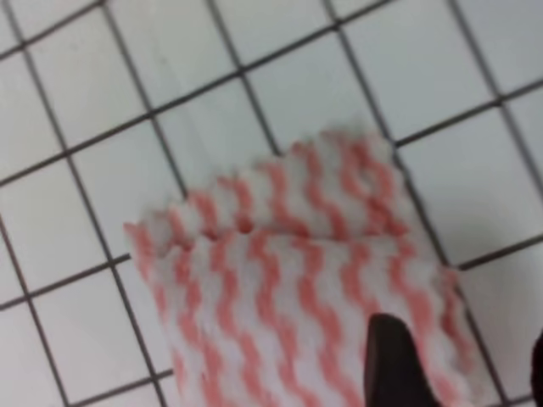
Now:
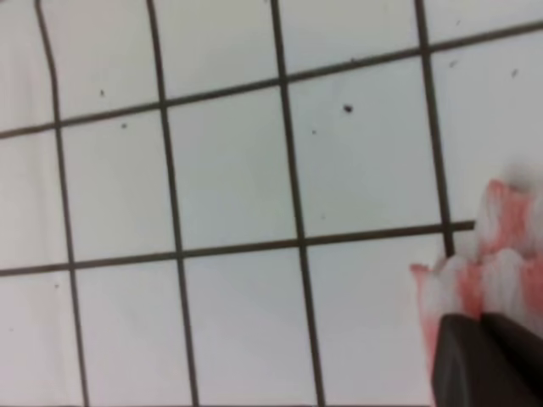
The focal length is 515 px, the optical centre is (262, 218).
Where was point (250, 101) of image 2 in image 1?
out of view
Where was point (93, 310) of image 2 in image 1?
out of view
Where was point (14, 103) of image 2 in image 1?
out of view
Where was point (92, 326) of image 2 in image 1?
out of view
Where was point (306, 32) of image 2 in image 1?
out of view
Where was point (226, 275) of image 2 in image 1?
out of view
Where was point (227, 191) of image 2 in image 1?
out of view
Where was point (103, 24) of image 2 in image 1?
out of view
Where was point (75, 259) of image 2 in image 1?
out of view
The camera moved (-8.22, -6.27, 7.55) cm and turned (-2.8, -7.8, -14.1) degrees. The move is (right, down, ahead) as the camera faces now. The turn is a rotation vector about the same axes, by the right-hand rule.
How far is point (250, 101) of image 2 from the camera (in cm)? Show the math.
Same point in image 1: out of view, so can't triangulate
Depth ≈ 15.8 cm
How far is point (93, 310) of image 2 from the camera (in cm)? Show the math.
Same point in image 1: out of view, so can't triangulate
Depth ≈ 17.7 cm
